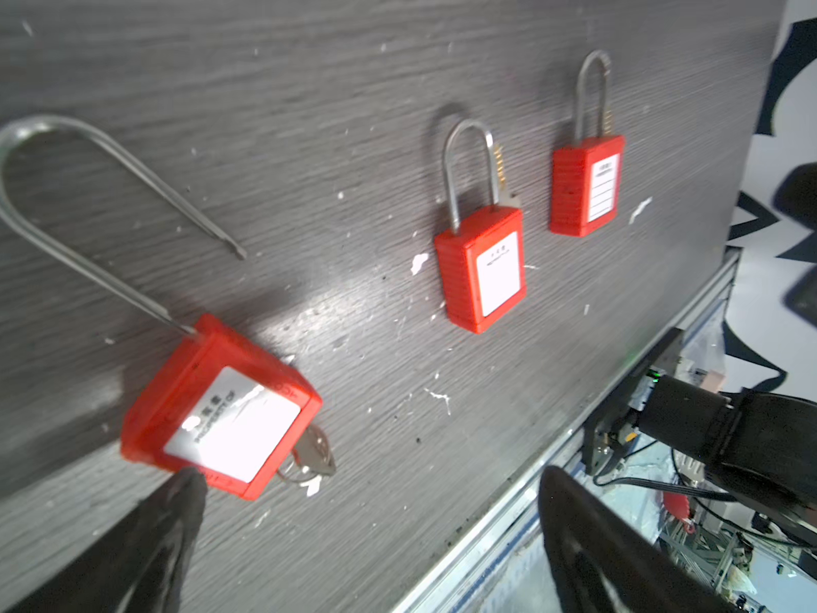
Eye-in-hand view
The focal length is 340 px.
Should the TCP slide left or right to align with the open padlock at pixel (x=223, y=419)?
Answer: left
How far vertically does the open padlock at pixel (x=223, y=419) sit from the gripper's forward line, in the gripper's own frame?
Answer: 0.3 inches up
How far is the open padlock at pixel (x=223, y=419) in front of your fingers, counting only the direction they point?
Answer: 0.6 inches
